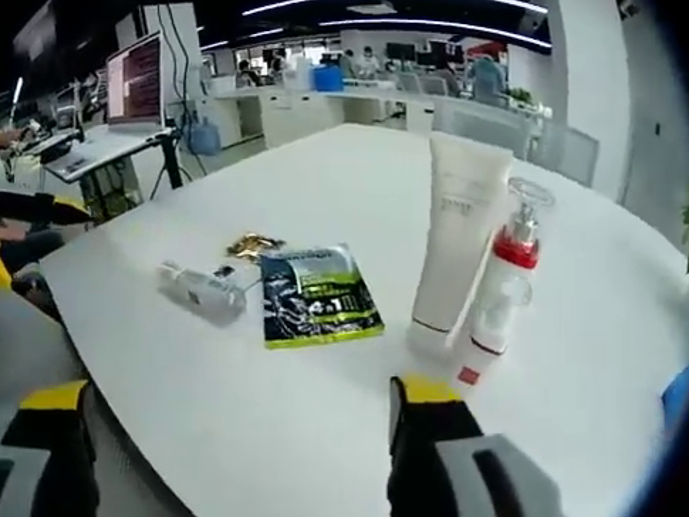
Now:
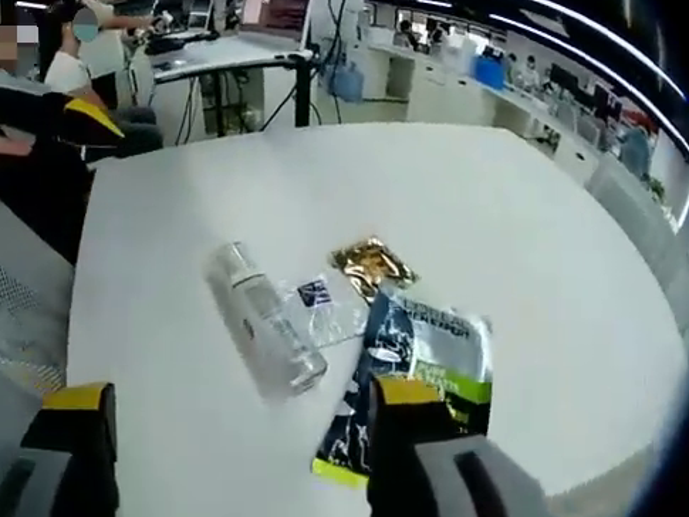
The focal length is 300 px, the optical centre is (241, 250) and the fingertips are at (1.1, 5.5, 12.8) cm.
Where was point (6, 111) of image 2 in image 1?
[9, 207]
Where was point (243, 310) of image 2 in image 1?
[186, 286]
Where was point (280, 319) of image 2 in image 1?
[209, 281]
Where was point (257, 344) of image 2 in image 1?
[202, 304]
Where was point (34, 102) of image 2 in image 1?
[29, 200]
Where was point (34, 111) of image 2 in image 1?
[30, 206]
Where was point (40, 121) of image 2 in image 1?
[35, 213]
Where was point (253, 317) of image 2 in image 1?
[194, 287]
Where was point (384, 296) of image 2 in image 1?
[266, 257]
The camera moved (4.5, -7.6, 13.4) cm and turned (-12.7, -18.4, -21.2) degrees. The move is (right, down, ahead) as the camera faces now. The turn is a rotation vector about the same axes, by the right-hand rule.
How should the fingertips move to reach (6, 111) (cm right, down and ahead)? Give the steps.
Match in image 1: (9, 207)
Lens distortion: too large to triangulate
Estimated depth ≈ 14.2 cm
Right of the camera ≈ -16.3 cm
Down from the camera ≈ -9.6 cm
From the fingertips = (right, down, depth) - fingertips = (-16.3, -9.6, 14.2) - (1.1, 5.5, 12.8) = (-17.4, -15.1, 1.4) cm
Between the fingers? no
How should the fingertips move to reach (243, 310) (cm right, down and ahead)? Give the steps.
Match in image 1: (186, 286)
Lens distortion: small
Without the rotation = (186, 286) rotated by (12.7, 18.4, 21.2) degrees = (284, 216)
Shift in y = 216 - 310 = -94 px
Pixels from centre = 216 - 250 = -34 px
Depth = (focal length * move down - pixels from centre * move ahead) / shift = (300 * (-7.6) - (-34) * 13.4) / (-94) = (-2280 - (-455.6)) / (-94) = -1824.4 / (-94) = 19.4 cm
Right of the camera = (x - centre x) * depth / focal length = (243 - 241) * 19.4 / 300 = 0.1 cm
Down from the camera = (y - centre y) * depth / focal length = (310 - 250) * 19.4 / 300 = 3.9 cm
From the fingertips = (right, down, depth) - fingertips = (0.1, 3.9, 19.4) - (1.1, 5.5, 12.8) = (-1.0, -1.6, 6.6) cm
Between the fingers? no
